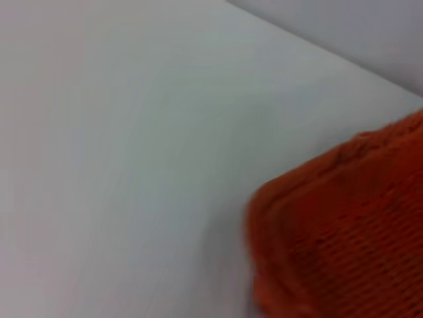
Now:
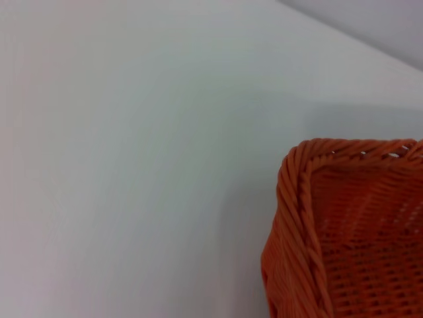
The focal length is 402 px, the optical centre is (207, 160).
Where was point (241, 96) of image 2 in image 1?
[259, 120]
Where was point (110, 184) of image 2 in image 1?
[135, 201]
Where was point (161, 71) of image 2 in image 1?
[184, 94]
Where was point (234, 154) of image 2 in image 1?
[253, 176]
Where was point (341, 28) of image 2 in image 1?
[355, 57]
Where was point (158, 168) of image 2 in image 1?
[180, 187]
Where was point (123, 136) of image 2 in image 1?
[148, 156]
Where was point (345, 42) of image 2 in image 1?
[359, 70]
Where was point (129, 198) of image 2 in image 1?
[152, 215]
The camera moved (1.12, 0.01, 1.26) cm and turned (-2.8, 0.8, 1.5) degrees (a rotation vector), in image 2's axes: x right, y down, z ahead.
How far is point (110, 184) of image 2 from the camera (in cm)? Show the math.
Same point in image 1: (135, 201)
Lens distortion: small
Without the rotation = (135, 201) rotated by (2.8, -0.8, -1.5) degrees = (130, 183)
Disparity in x = 130 - 110 = 20 px
Pixels from centre = 130 - 207 = -77 px
Depth = (focal length * move right - pixels from centre * move ahead) / disparity = (402 * 1.12 - (-77) * 1.26) / 20 = (450.24 - (-97.02)) / 20 = 547.26 / 20 = 27.4 cm
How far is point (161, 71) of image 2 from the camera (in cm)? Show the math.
Same point in image 1: (184, 94)
Lens distortion: small
Without the rotation = (184, 94) rotated by (2.8, -0.8, -1.5) degrees = (176, 74)
Disparity in x = 176 - 161 = 15 px
Pixels from centre = 176 - 207 = -31 px
Depth = (focal length * move right - pixels from centre * move ahead) / disparity = (402 * 1.12 - (-31) * 1.26) / 15 = (450.24 - (-39.06)) / 15 = 489.3 / 15 = 32.6 cm
